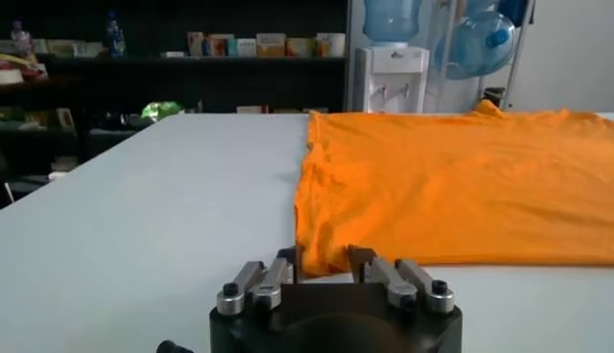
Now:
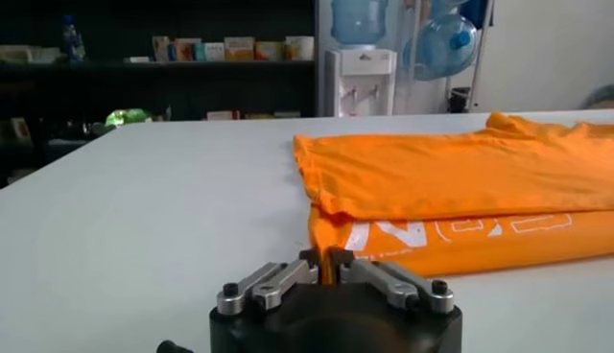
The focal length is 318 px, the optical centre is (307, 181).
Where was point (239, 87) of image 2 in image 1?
[269, 83]
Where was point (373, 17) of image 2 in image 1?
[406, 15]
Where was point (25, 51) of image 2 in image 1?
[71, 45]
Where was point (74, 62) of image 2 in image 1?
[115, 56]
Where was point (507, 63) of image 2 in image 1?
[546, 63]
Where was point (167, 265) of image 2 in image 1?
[226, 243]
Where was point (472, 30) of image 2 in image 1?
[510, 28]
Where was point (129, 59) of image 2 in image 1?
[166, 54]
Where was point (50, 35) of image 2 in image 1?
[94, 30]
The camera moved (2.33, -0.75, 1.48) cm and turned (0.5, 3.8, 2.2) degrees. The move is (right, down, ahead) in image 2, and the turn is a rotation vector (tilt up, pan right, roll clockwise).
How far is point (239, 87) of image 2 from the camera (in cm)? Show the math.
Same point in image 1: (269, 83)
Lens distortion: small
Without the rotation = (269, 83) rotated by (-0.5, -3.8, -2.2) degrees = (244, 87)
Disparity in x = 244 - 239 = 5 px, too small to triangulate
Estimated depth ≈ 177.7 cm
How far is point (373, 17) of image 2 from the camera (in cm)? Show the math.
Same point in image 1: (406, 15)
Lens distortion: small
Without the rotation = (406, 15) rotated by (-0.5, -3.8, -2.2) degrees = (377, 18)
Disparity in x = 377 - 373 = 4 px, too small to triangulate
Estimated depth ≈ 145.1 cm
